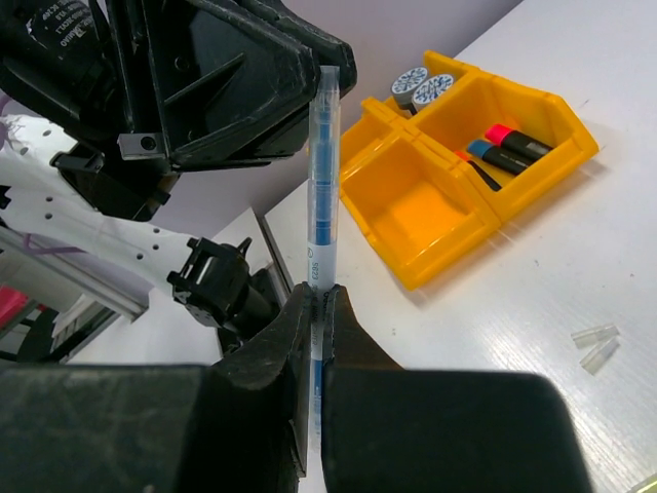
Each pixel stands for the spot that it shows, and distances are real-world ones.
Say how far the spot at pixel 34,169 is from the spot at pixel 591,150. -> 50.4 centimeters.
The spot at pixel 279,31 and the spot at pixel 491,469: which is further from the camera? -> The spot at pixel 279,31.
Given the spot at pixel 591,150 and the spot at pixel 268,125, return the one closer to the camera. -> The spot at pixel 268,125.
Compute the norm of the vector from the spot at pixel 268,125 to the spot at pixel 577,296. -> 33.0 centimeters.
